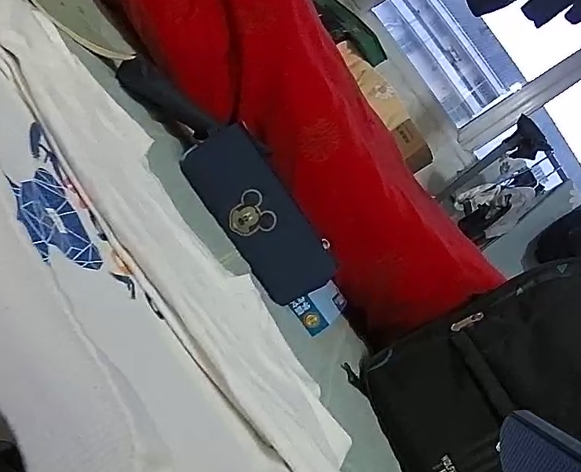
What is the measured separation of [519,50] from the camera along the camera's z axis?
2548 millimetres

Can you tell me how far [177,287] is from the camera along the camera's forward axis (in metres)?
0.357

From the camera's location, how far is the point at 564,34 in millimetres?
2508

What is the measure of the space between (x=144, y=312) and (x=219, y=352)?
5.6cm

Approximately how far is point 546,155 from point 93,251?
185.2 centimetres

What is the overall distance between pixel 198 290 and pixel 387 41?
2.416 metres

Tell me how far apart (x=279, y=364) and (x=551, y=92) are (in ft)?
8.358

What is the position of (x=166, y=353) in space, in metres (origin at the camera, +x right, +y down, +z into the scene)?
(-0.067, 0.063, 0.306)

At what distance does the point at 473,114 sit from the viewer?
8.588ft

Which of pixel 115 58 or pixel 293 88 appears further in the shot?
pixel 293 88

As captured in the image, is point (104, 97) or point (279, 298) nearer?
point (104, 97)

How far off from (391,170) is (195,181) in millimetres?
361

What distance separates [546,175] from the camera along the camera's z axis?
1876 millimetres

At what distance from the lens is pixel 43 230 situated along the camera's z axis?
27.2cm

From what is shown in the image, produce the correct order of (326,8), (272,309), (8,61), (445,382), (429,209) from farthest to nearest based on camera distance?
(326,8), (429,209), (445,382), (272,309), (8,61)

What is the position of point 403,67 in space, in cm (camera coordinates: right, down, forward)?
(50.7, -77.1, 254.6)

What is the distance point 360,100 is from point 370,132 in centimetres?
7.8

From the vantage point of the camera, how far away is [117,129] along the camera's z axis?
1.534ft

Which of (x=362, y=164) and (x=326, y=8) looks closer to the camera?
(x=362, y=164)

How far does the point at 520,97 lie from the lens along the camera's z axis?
8.332ft

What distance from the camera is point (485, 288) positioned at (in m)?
0.847

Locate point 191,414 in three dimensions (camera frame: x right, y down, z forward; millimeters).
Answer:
(-51, 90, 285)

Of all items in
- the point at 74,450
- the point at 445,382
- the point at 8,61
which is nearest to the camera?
the point at 74,450
